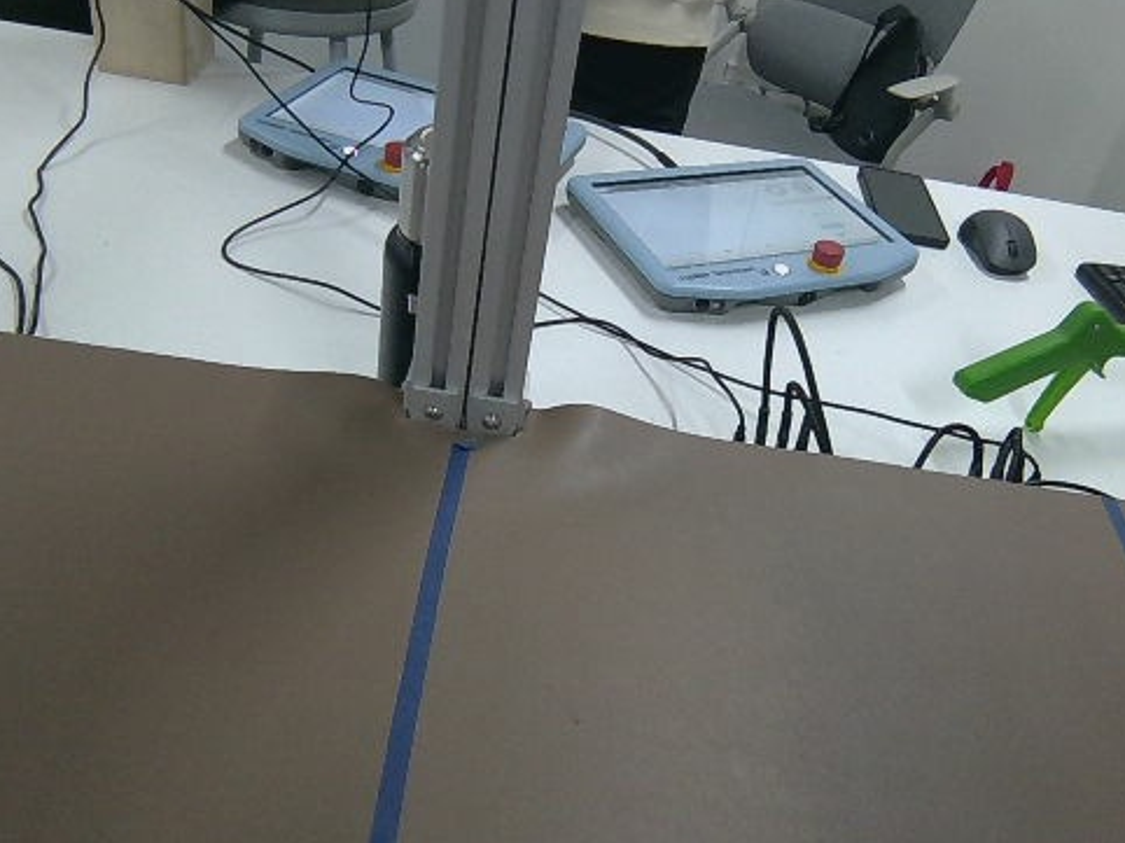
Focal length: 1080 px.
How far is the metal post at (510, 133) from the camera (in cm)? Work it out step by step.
Actual size ≈ 6.0 cm
Edges: (434, 123), (559, 140)
Size in the image = √((559 - 434)² + (140 - 123)²) = 126 px
Depth = focal length × actual size / size in the image = 1080 × 6.0 / 126 = 51.4 cm
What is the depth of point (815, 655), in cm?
53.3
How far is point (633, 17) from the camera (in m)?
1.309
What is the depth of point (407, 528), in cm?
55.0
